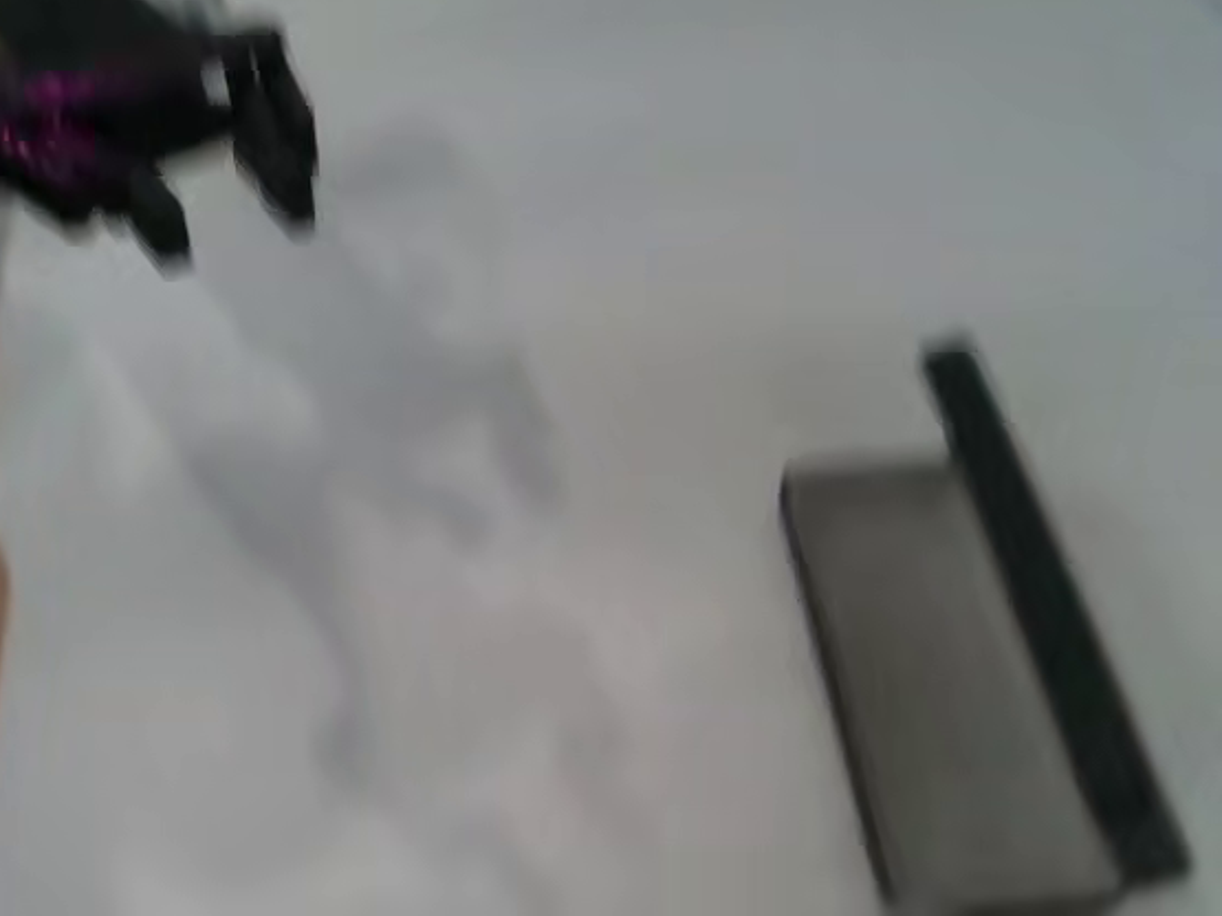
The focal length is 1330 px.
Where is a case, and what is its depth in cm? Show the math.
Position in the image: (980, 677)
Edge pixels: (831, 706), (1079, 601)
Size in pixels = √((1079 − 831)² + (706 − 601)²) = 269 px
Real size ≈ 8.5 cm
Distance from the camera = focal length × real size ÷ size in pixels = 1330 × 8.5 ÷ 269 = 42.0 cm
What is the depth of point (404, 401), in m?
0.524
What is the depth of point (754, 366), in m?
0.527
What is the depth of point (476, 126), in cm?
64.4
